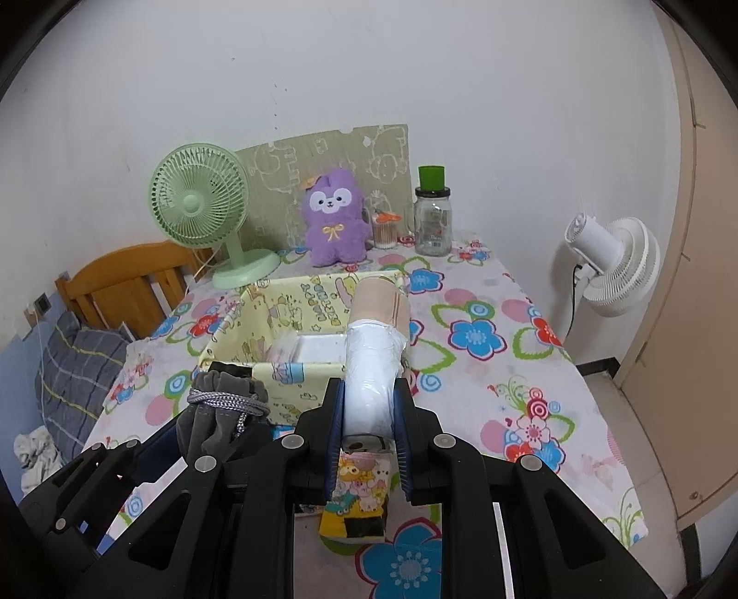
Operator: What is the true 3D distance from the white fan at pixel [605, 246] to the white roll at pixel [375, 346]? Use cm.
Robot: 71.8 cm
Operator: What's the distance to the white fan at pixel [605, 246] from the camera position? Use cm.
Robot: 50.1 cm
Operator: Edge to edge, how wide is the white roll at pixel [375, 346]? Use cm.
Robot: 2.1 cm
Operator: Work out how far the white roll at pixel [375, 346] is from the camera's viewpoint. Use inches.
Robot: 5.1 in
